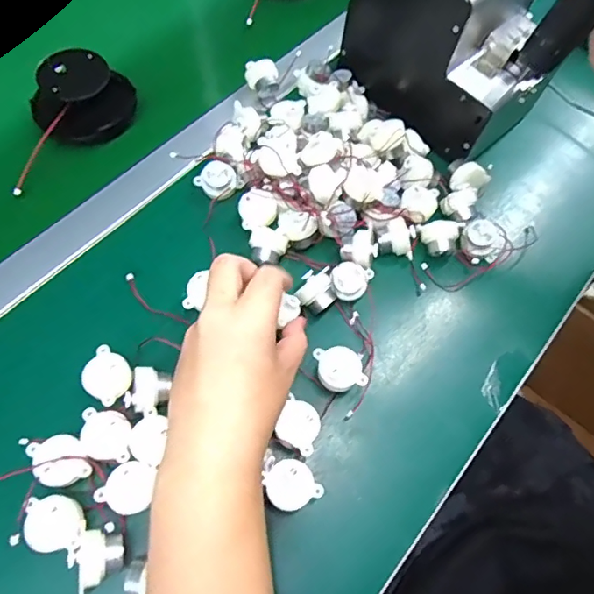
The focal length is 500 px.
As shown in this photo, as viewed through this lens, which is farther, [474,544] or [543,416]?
[543,416]

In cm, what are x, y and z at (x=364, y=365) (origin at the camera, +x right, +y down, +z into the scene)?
(5.1, 5.3, 38.0)

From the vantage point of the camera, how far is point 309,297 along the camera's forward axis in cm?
40.0

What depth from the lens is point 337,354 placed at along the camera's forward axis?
0.375 m

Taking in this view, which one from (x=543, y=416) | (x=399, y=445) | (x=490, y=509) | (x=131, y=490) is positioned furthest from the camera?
(x=543, y=416)

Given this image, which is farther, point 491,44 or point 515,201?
point 515,201

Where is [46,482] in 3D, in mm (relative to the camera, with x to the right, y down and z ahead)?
(-162, 120, 320)

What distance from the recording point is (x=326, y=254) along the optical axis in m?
0.443

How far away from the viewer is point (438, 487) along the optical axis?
365 mm

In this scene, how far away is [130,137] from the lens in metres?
1.013

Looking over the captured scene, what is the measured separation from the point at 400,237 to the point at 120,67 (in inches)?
28.72

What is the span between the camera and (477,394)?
39.5cm

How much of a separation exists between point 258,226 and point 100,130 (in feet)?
0.613

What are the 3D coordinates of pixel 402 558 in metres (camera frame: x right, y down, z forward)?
(0.074, 0.184, 0.348)

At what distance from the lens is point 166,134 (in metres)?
0.998

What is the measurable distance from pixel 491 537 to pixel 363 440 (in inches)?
6.41

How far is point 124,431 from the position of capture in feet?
1.112

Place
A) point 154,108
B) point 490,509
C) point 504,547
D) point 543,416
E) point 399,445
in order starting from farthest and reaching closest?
point 154,108 → point 543,416 → point 490,509 → point 504,547 → point 399,445

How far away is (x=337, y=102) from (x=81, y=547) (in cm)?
42.1

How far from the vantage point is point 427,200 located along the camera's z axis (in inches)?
17.54

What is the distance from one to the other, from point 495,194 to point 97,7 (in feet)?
2.500

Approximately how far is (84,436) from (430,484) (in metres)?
0.249

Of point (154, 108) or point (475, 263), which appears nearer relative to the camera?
point (475, 263)
